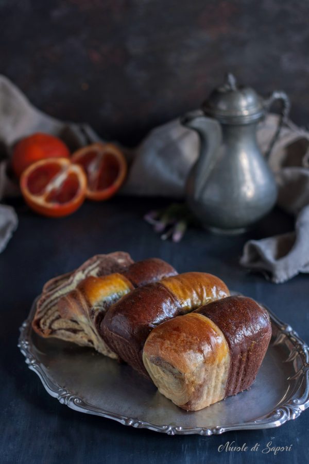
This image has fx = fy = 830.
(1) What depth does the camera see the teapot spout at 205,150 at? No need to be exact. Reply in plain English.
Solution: Maybe 100 centimeters.
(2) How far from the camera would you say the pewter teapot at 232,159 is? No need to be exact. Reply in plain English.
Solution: It's 100 centimeters away.
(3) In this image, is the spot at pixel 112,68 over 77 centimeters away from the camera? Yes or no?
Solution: Yes.
